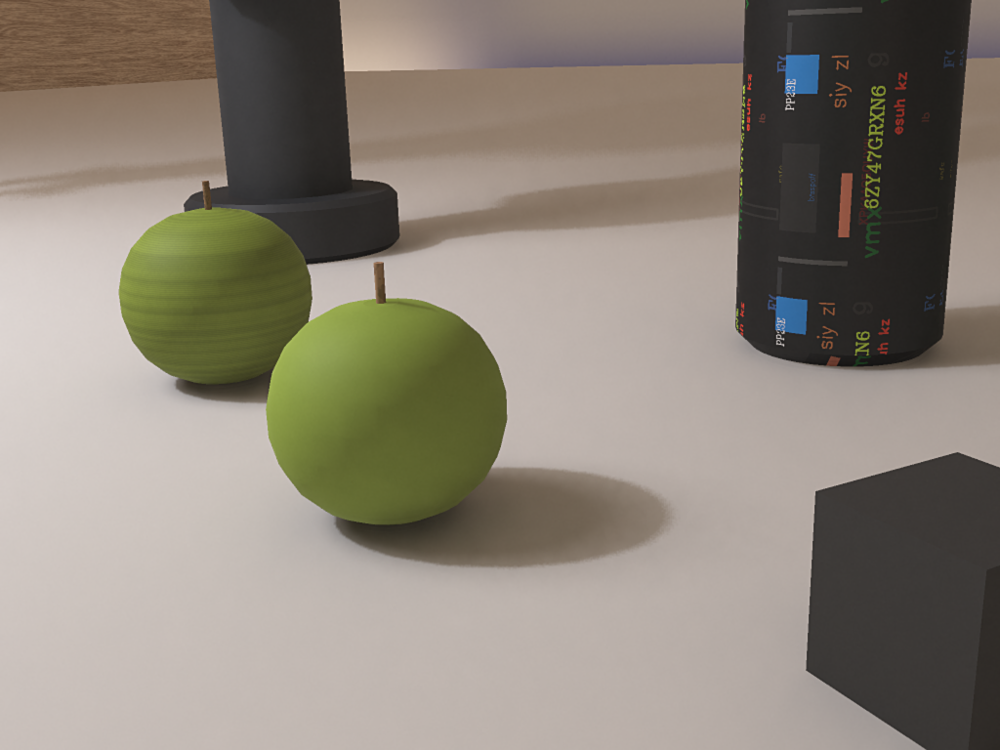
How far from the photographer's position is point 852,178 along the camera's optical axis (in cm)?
38.4

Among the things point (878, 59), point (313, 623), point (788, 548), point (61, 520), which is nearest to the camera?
point (313, 623)

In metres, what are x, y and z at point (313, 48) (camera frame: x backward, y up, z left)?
(-0.632, 0.185, 0.106)

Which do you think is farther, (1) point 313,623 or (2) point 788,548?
(2) point 788,548

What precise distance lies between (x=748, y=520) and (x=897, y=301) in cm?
15.3

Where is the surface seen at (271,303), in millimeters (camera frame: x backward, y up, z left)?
(-388, 25, 80)

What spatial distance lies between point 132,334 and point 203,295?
37 mm

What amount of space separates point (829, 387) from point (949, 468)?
0.176 m

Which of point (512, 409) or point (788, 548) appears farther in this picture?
point (512, 409)

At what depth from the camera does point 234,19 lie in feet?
2.042

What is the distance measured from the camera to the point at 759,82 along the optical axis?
1.308 ft

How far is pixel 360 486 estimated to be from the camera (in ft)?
0.861

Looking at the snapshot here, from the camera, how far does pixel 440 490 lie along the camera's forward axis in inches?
10.56

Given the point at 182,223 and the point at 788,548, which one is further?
the point at 182,223

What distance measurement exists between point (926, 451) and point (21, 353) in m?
0.355

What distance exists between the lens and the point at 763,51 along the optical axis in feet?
1.293

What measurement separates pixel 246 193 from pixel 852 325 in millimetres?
384

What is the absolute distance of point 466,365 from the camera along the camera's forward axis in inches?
10.55

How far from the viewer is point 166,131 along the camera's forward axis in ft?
5.767

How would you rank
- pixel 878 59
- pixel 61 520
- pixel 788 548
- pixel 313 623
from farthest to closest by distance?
1. pixel 878 59
2. pixel 61 520
3. pixel 788 548
4. pixel 313 623

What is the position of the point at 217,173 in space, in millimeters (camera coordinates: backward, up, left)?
(-1128, 204, 287)

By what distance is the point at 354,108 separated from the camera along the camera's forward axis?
221.8cm

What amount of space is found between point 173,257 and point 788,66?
222 millimetres
